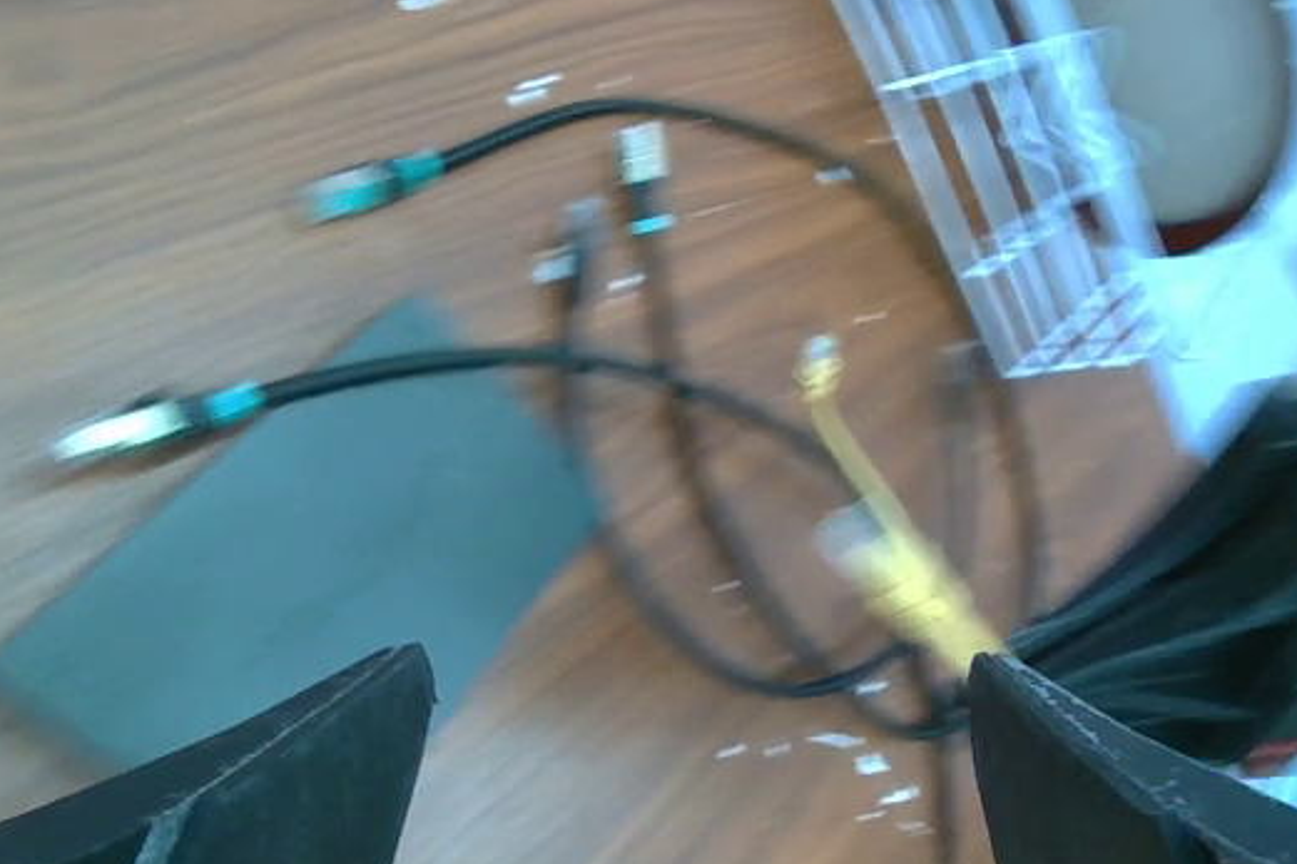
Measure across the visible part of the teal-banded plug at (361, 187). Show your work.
Real size ≈ 5.1 cm
Opposite edges: (303, 207), (442, 161)
Apparent size = √((442 − 303)² + (207 − 161)²) = 146 px
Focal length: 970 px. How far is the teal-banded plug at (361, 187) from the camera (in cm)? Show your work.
Depth = focal length × real size ÷ apparent size = 970 × 5.1 ÷ 146 = 33.9 cm
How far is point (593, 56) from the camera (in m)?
0.407
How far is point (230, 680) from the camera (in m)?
0.258
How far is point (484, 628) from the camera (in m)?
0.309
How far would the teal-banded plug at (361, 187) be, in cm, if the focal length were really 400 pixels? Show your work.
Depth = focal length × real size ÷ apparent size = 400 × 5.1 ÷ 146 = 14.0 cm
